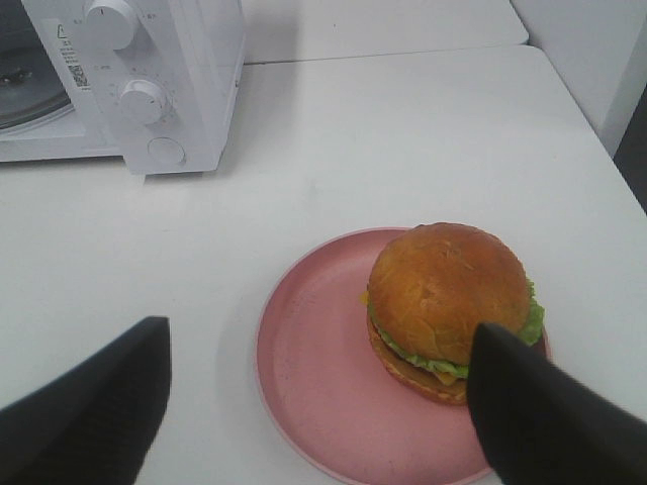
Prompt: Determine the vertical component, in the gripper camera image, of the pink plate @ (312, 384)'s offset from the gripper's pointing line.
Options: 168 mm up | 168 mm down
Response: 168 mm down

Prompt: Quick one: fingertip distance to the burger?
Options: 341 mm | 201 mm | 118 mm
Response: 201 mm

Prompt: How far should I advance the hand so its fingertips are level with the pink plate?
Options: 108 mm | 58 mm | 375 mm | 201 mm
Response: 201 mm

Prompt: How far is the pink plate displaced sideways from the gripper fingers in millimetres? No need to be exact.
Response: 4 mm to the left.

